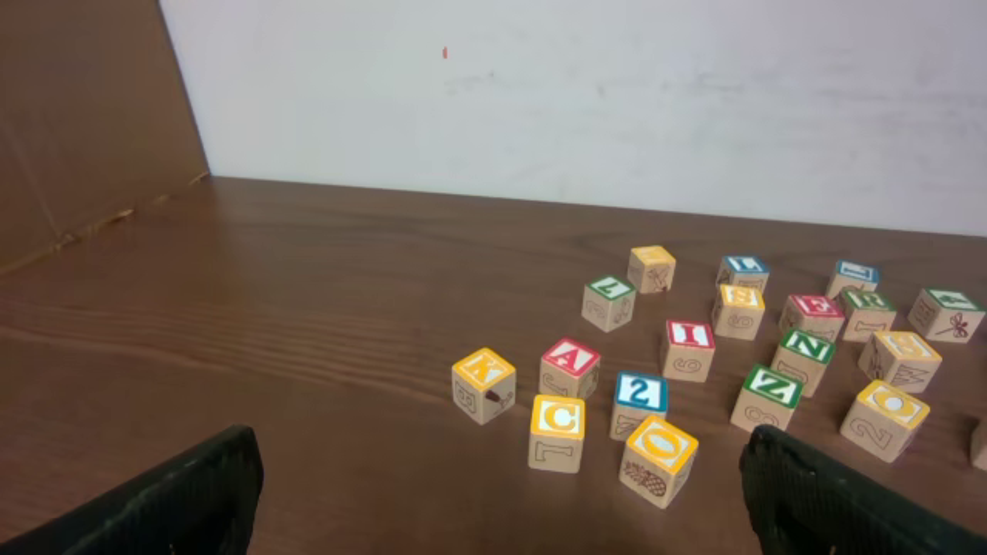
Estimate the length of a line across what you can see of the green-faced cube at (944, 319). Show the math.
Actual size ≈ 4.1 cm
Opposite edges: (934, 339), (958, 292)
Size in the image = √((958 − 934)² + (339 − 292)²) = 53 px
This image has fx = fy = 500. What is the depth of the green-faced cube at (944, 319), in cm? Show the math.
Depth = focal length × actual size / size in the image = 500 × 4.1 / 53 = 38.7 cm
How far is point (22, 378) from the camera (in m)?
0.350
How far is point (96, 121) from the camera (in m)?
0.544
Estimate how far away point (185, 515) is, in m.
0.074
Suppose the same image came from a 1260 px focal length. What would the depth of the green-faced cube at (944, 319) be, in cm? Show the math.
Depth = focal length × actual size / size in the image = 1260 × 4.1 / 53 = 97.5 cm
